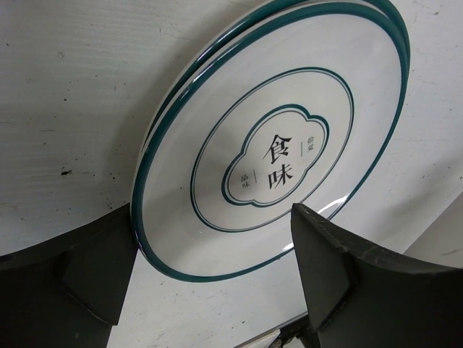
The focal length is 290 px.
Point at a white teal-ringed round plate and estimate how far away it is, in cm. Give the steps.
Pixel: (286, 121)
Opposite edges: (140, 245), (401, 34)
Size in pixels = sqrt((401 - 140)^2 + (245 - 34)^2) = 336 px
Real size: about 17.2 cm
Distance from the camera = focal length * real size / size in pixels = 290 * 17.2 / 336 = 14.8 cm
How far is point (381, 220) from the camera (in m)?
0.40
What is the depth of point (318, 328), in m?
0.10
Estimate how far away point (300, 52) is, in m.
0.12
